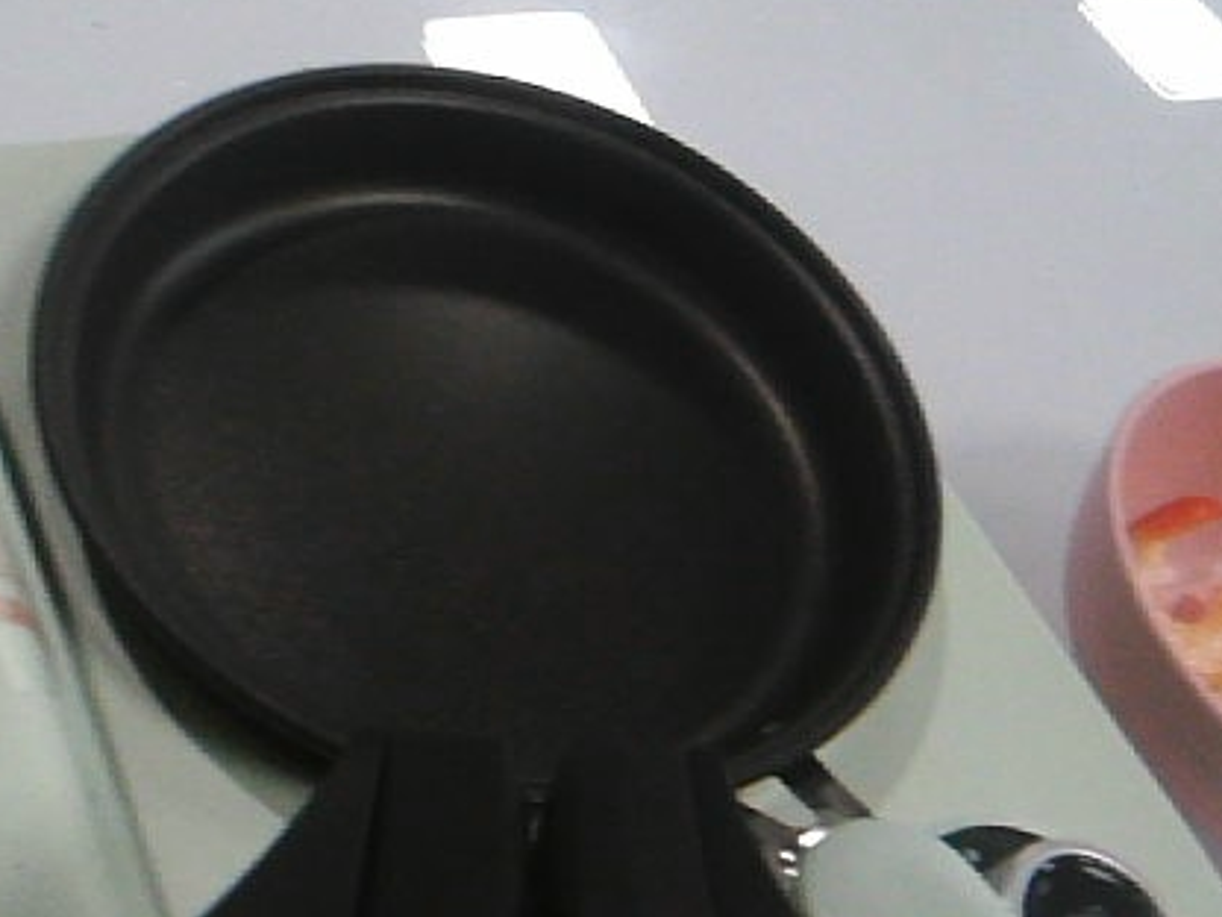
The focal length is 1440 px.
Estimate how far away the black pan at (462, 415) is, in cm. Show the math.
Real span ≈ 16.2 cm
Opposite edges: (36, 369), (934, 481)
Span in pixels = √((934 - 36)² + (481 - 369)²) = 905 px
Depth = focal length · real span / span in pixels = 1440 · 16.2 / 905 = 25.8 cm
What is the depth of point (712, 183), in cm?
30.3
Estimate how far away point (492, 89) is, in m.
0.298
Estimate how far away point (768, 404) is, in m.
0.298
